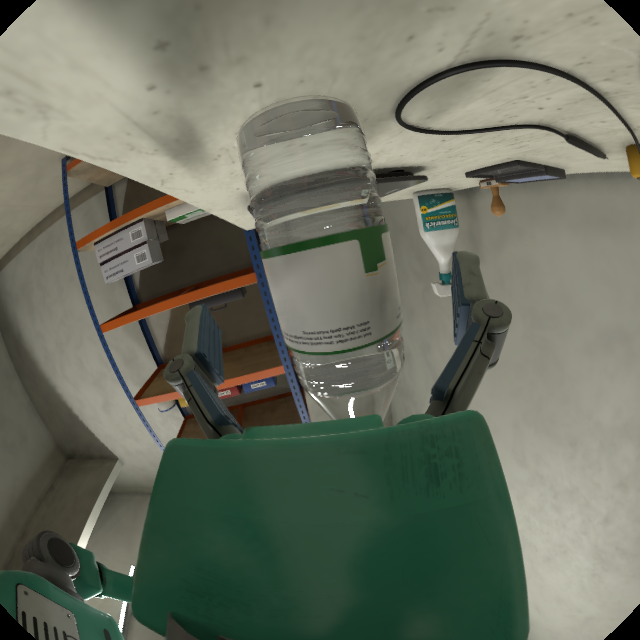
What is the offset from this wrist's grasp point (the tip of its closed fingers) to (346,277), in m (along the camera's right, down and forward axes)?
(0.007, -0.004, -0.027)

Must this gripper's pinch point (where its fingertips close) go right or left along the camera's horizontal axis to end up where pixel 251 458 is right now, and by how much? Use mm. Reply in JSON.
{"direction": "left", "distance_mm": 16}

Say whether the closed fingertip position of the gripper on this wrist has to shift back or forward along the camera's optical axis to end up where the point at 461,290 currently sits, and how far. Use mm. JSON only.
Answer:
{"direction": "back", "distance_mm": 40}

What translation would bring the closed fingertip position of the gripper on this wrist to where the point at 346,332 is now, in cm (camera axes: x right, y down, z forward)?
(0.8, 1.8, -2.0)

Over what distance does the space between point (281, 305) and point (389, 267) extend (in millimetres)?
51

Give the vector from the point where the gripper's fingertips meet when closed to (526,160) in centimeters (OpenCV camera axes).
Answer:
(25.4, -18.6, 7.7)

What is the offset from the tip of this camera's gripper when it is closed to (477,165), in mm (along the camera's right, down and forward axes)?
(205, -191, 127)

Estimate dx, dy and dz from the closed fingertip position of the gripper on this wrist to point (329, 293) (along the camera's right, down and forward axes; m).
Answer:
(0.001, 0.002, -0.025)

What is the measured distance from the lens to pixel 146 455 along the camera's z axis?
1670mm

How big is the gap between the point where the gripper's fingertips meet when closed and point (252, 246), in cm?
91.4

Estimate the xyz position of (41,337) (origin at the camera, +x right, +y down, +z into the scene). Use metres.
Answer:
(-2.290, 0.144, 1.219)

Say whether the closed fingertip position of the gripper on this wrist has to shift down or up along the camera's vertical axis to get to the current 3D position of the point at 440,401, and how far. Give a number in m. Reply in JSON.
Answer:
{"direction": "down", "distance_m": 0.035}

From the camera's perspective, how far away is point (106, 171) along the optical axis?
896mm

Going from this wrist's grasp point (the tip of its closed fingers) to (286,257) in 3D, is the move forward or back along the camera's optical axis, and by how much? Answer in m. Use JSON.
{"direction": "back", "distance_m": 0.025}

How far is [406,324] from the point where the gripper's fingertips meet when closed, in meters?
1.210

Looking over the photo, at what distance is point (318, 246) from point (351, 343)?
42mm

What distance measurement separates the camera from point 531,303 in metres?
0.462

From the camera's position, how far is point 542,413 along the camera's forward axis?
18.00 inches

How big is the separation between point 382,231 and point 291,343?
0.066 meters

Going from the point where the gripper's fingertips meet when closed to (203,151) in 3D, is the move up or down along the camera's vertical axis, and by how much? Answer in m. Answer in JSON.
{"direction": "up", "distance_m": 0.076}
